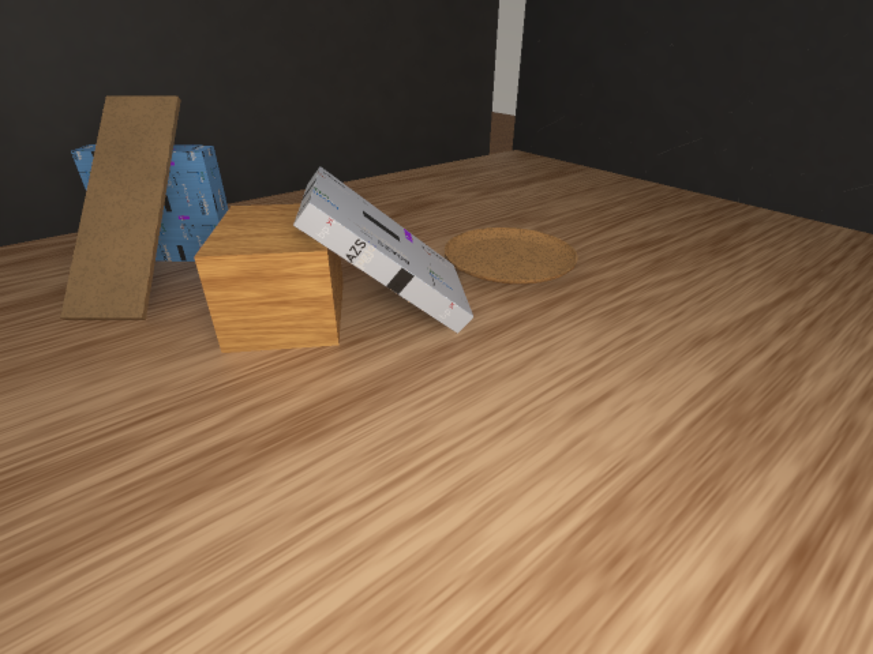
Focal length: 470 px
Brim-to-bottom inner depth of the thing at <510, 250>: 0.4 in
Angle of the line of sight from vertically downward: 58 deg
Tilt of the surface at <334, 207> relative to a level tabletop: 40 deg
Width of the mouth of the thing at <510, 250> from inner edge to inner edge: 5.9 in
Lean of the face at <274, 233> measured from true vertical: 90 deg
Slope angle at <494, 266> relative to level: 0 deg
